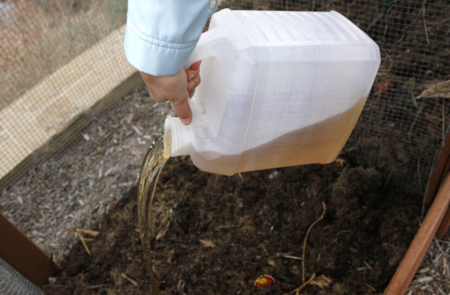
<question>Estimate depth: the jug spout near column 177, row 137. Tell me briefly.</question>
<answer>Close to 41 inches.</answer>
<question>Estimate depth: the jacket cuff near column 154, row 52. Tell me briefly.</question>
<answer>Close to 34 inches.</answer>
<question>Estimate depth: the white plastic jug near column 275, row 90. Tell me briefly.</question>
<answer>Close to 39 inches.</answer>
